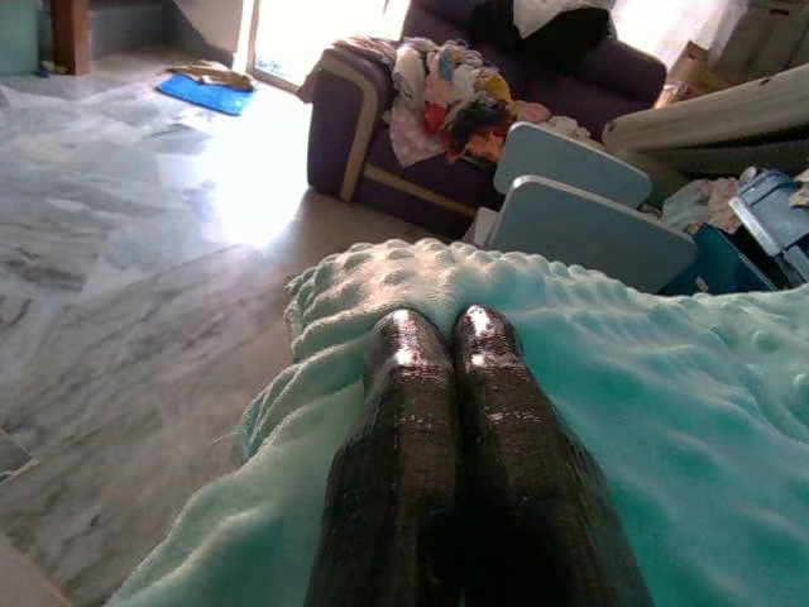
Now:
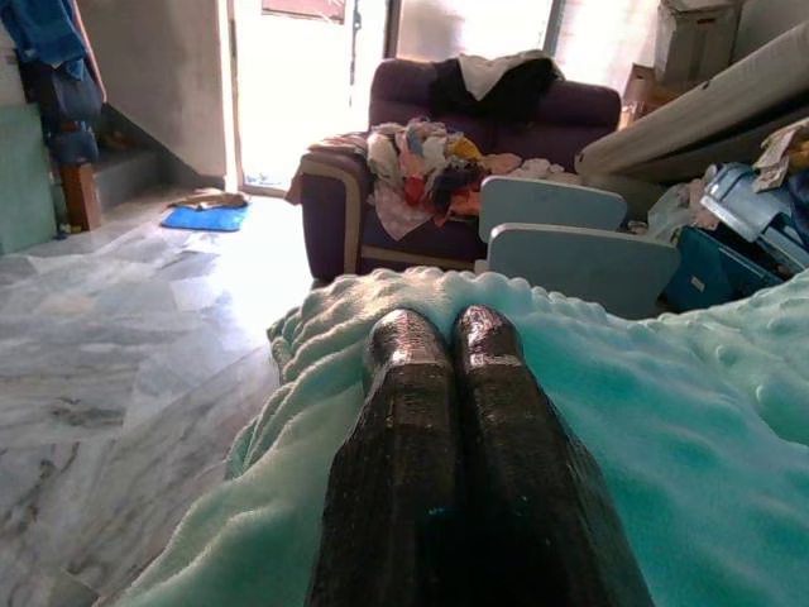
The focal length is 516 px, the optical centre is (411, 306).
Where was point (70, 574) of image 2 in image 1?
[3, 432]
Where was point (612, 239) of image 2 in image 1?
[633, 217]
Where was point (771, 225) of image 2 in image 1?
[797, 244]
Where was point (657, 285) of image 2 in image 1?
[667, 275]
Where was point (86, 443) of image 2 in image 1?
[39, 302]
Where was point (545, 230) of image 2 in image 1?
[572, 193]
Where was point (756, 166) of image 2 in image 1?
[798, 179]
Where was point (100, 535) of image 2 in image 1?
[40, 400]
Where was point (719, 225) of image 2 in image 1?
[739, 231]
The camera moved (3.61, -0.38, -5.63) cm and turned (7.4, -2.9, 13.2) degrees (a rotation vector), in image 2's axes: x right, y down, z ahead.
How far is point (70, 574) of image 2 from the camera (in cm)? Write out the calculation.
In image 1: (3, 432)
Lens distortion: small
Without the rotation = (3, 432) rotated by (-7.4, 2.9, -13.2) degrees = (71, 589)
Disparity in y = 589 - 574 = 15 px
Pixels from centre = 589 - 306 = 283 px
Depth = (focal length × move down - pixels from centre × move ahead) / disparity = (516 × (-0.38) - 283 × (-5.63)) / 15 = (-196.08 - (-1593.29)) / 15 = 1397.21 / 15 = 93.1 cm
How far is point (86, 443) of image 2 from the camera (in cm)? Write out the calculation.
In image 1: (39, 302)
Lens distortion: small
Without the rotation = (39, 302) rotated by (-7.4, 2.9, -13.2) degrees = (87, 448)
Disparity in y = 448 - 443 = 5 px, too small to triangulate
Estimated depth ≈ 118.7 cm
